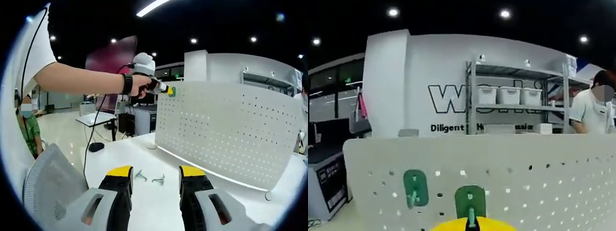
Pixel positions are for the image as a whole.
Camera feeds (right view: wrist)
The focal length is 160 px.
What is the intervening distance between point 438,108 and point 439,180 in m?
2.456

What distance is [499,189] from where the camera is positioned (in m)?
0.163

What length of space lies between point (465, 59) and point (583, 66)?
284.4 centimetres

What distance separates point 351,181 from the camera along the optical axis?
0.489ft

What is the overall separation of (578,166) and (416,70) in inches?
105.26

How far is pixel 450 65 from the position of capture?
8.550ft

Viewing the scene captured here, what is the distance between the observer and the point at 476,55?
2660mm

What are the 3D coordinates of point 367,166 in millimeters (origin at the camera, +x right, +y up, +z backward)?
(-107, -53, -151)

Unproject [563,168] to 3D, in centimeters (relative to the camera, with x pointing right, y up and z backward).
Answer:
(13.2, -6.3, -17.1)

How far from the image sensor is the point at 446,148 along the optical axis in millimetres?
158

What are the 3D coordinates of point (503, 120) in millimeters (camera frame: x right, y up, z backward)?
(694, -74, -2668)

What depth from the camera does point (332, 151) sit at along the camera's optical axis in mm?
1668

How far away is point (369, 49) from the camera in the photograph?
2199mm

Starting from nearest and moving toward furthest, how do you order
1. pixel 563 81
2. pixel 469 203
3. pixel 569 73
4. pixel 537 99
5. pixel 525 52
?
pixel 469 203 → pixel 537 99 → pixel 569 73 → pixel 563 81 → pixel 525 52

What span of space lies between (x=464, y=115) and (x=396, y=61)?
1410mm

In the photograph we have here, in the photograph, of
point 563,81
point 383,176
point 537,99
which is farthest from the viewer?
point 563,81

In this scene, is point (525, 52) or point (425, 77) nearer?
point (425, 77)

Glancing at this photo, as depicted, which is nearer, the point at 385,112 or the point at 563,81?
the point at 385,112

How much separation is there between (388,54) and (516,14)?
2.185 meters

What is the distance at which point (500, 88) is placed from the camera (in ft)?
6.916

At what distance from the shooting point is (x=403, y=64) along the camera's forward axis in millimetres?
2266

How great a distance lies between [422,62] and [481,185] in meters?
2.672
